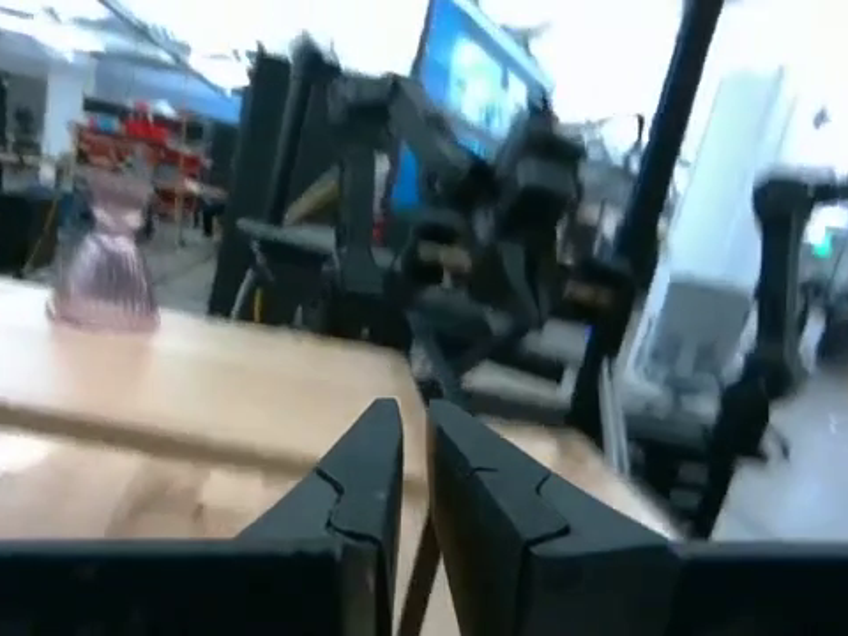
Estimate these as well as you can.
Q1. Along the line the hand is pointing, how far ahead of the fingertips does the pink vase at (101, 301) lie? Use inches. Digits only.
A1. 10

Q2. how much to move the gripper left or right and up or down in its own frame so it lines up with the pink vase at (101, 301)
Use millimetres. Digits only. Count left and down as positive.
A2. (175, 53)

